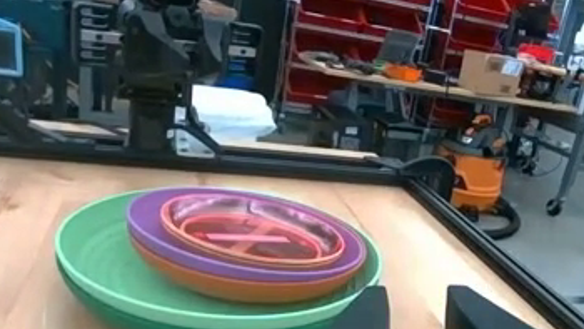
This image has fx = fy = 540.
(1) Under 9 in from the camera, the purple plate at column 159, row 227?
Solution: no
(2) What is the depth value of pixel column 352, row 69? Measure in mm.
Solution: It's about 3530 mm away.
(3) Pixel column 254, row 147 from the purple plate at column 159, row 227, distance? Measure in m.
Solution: 0.416 m or so.
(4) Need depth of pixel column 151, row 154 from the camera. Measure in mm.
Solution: About 727 mm from the camera.
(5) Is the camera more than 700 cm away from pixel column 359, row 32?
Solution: no
